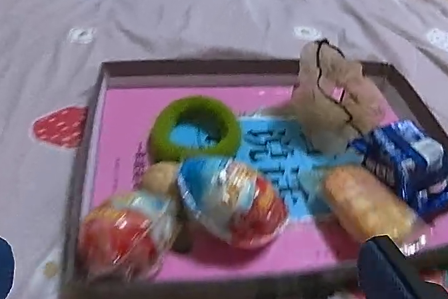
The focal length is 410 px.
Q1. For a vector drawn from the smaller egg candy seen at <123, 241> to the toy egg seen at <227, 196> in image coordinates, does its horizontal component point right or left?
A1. right

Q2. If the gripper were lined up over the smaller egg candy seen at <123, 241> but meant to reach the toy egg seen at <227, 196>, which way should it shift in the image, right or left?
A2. right

